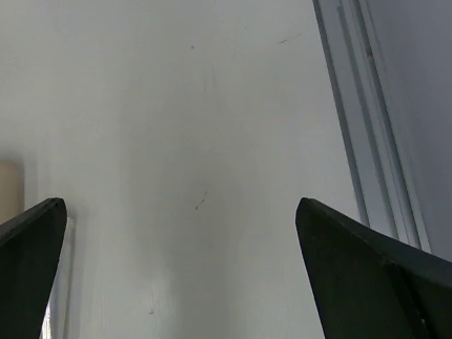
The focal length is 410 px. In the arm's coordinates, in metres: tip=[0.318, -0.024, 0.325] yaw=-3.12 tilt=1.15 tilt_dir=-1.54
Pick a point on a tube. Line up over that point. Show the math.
Tube: at (50, 338)
Where the gripper would land: (189, 252)
Error right in the picture ≈ -0.140 m
Error up in the picture ≈ -0.084 m
Picture right, in the arm's axes = (cos(yaw), sin(yaw)) = (cos(-3.12), sin(-3.12)) = (-1.000, -0.022)
Picture up, in the arm's axes = (-sin(yaw), cos(yaw)) = (0.022, -1.000)
Move = error right × picture right + error up × picture up = -0.140 × (-1.000, -0.022) + (-0.084) × (0.022, -1.000) = (0.138, 0.087) m
New position = tip + move = (0.318, -0.024) + (0.138, 0.087) = (0.456, 0.063) m
Length of the move = √(0.138² + 0.087²) = 0.163 m
Lined up before the move (within 0.02 m)? 0.163 ≥ 0.02, so no
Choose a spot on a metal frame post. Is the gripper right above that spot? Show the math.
Metal frame post: at (358, 77)
Where the gripper would land: (189, 252)
Error right in the picture ≈ 0.212 m
Error up in the picture ≈ 0.210 m
Picture right, in the arm's axes = (cos(yaw), sin(yaw)) = (cos(-3.12), sin(-3.12)) = (-1.000, -0.022)
Picture up, in the arm's axes = (-sin(yaw), cos(yaw)) = (0.022, -1.000)
Move = error right × picture right + error up × picture up = 0.212 × (-1.000, -0.022) + 0.210 × (0.022, -1.000) = (-0.207, -0.215) m
New position = tip + move = (0.318, -0.024) + (-0.207, -0.215) = (0.111, -0.239) m
Length of the move = √((-0.207)² + (-0.215)²) = 0.298 m
Lined up (within 0.02 m)? 0.298 ≥ 0.02, so no
